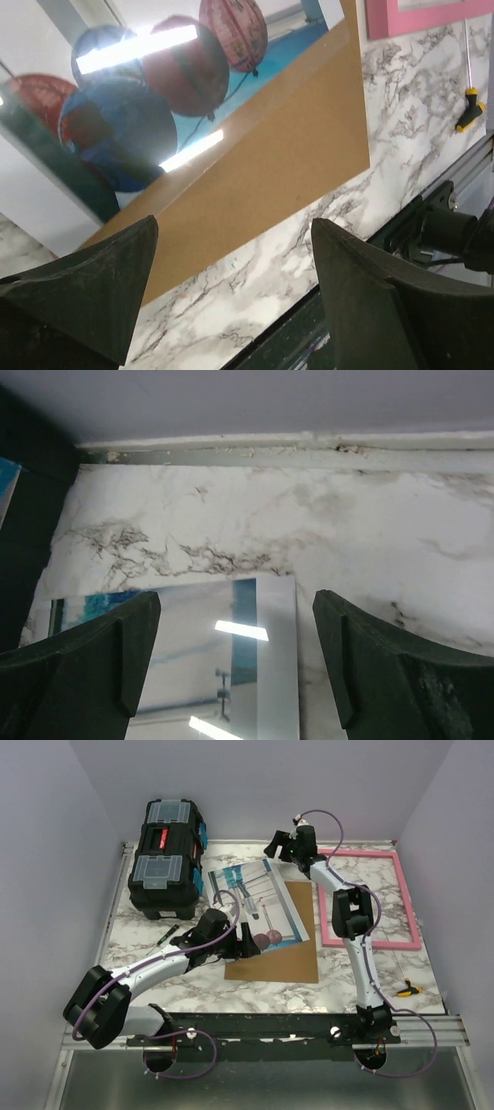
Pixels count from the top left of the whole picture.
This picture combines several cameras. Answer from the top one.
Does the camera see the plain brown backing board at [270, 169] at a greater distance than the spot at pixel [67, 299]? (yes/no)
Yes
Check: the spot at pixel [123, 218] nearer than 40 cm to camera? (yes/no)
Yes
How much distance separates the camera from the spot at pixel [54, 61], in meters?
0.155 m
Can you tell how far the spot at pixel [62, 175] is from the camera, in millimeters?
166 mm
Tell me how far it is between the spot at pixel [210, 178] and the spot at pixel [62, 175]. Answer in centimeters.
9.4 cm
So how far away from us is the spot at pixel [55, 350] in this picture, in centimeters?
7.0 cm
